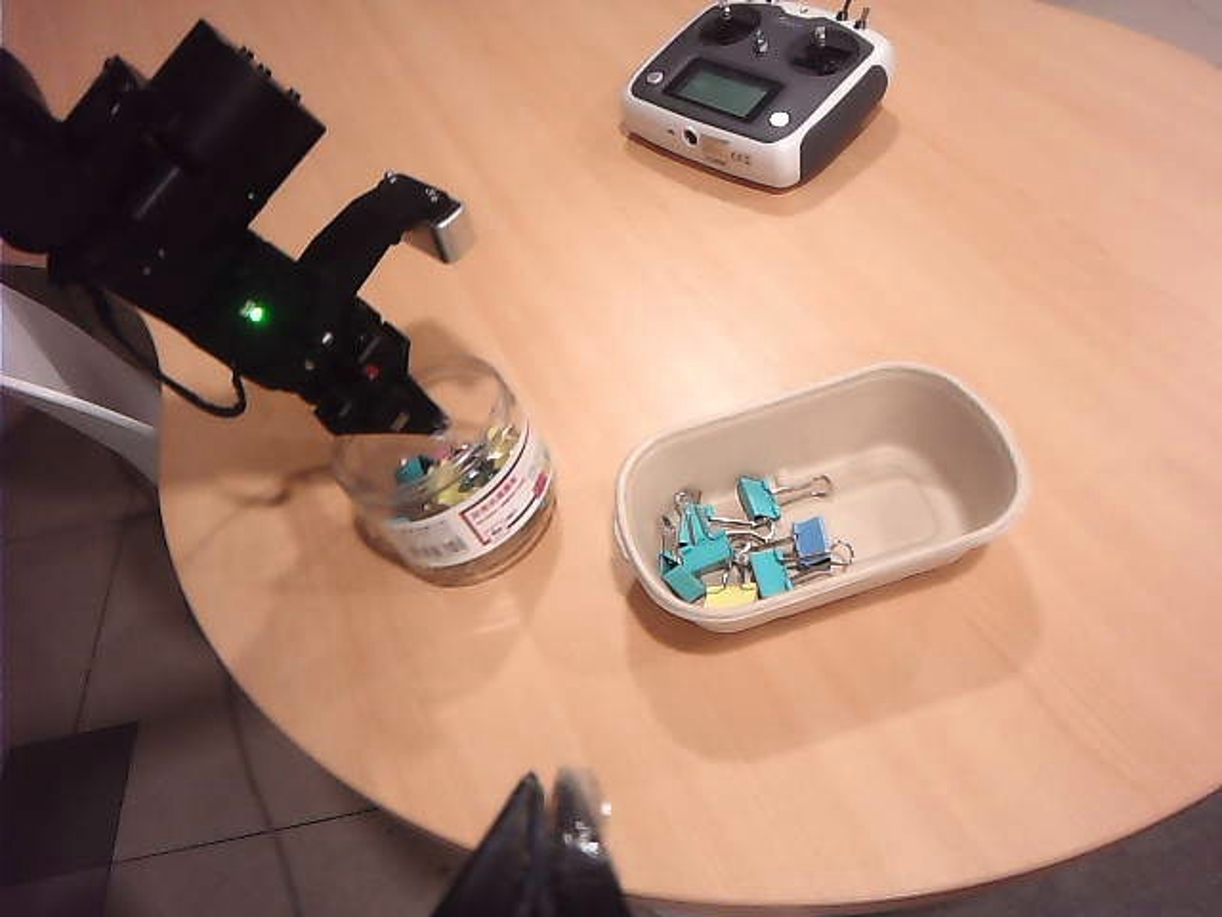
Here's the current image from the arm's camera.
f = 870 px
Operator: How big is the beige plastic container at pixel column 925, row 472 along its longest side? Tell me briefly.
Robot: It comes to about 19.2 cm.
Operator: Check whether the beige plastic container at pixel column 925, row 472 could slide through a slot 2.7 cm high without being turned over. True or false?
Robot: false
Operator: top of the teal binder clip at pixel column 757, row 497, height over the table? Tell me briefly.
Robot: Its top is 1.8 cm up.
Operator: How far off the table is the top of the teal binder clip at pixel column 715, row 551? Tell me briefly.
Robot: It reaches 2.7 cm.
